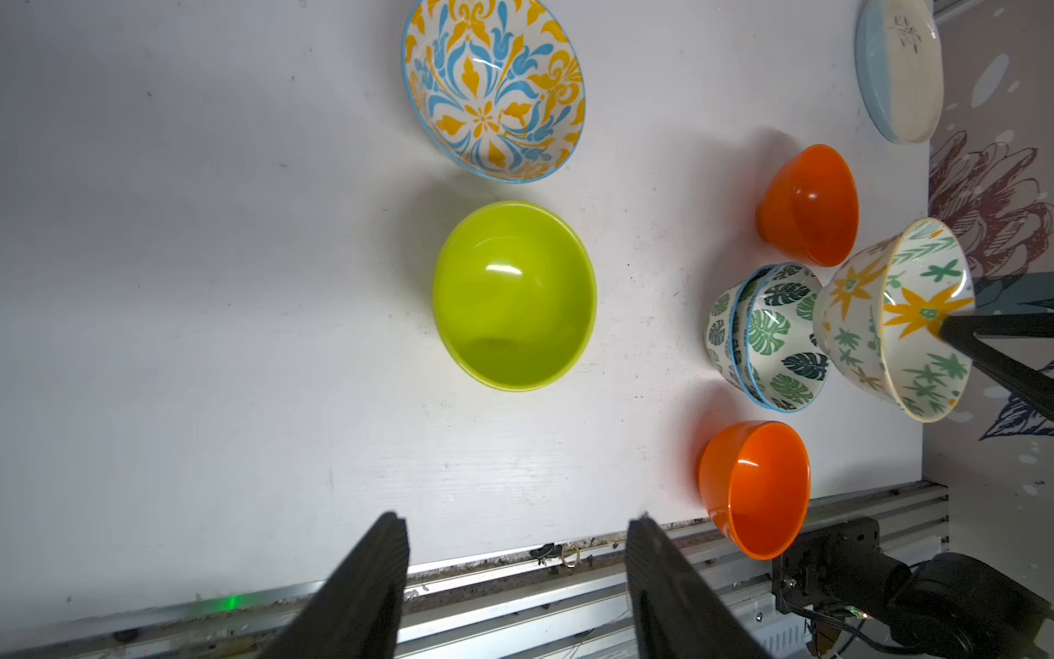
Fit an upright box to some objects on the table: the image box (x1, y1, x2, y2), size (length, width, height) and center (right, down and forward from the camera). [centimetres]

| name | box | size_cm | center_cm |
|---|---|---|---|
| lime green bowl | [433, 202, 596, 391] | [11.0, 10.4, 5.3] | [-1.3, -2.1, 25.9] |

